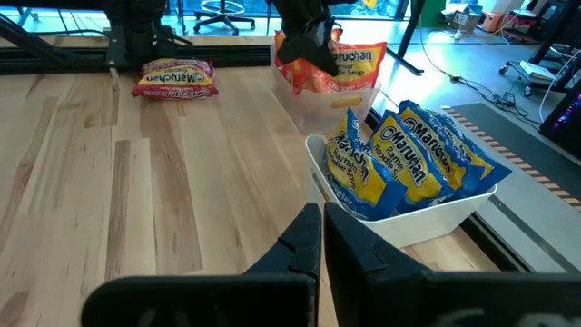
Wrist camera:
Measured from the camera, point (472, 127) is 2272 mm away.
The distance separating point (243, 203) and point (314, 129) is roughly 195 mm.
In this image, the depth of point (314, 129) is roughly 497 mm.
